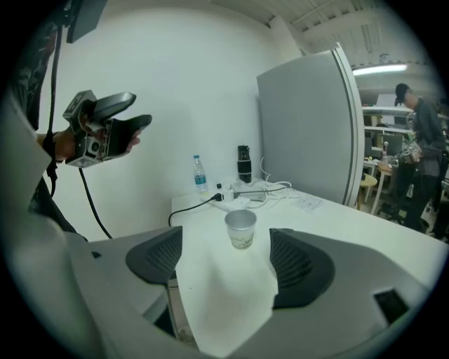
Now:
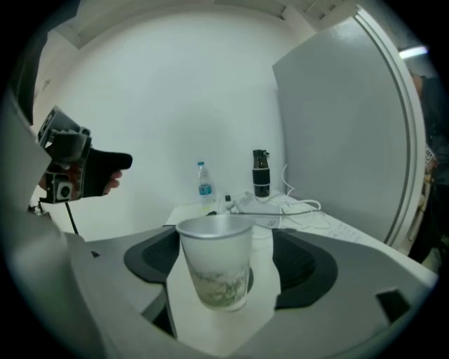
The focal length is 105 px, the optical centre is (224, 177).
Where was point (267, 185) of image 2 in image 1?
[249, 173]
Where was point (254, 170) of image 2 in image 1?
[238, 161]
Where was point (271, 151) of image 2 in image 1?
[251, 146]
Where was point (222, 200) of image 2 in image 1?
[214, 188]
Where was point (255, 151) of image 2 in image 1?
[240, 147]
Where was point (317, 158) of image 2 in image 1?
[287, 151]
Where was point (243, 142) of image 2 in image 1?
[229, 139]
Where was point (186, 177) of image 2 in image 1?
[182, 169]
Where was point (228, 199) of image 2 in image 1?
[219, 187]
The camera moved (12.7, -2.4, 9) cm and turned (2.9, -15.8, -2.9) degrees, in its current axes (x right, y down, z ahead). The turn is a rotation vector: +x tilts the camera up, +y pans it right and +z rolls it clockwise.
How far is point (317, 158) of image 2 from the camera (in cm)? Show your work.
Match in image 1: (287, 151)
Lens distortion: too large to triangulate
Depth by eye ~ 33.7 cm
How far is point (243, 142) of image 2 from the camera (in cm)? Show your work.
Match in image 1: (229, 139)
Lens distortion: small
Without the rotation = (229, 139) rotated by (-2.9, 15.8, 2.9) degrees = (261, 144)
Disparity in x = 261 - 243 = 18 px
Pixels from centre = 261 - 224 = 37 px
Depth = (focal length * move right - pixels from centre * move ahead) / disparity = (105 * 12.7 - 37 * 9) / 18 = (1333.5 - 333) / 18 = 1000.5 / 18 = 55.6 cm
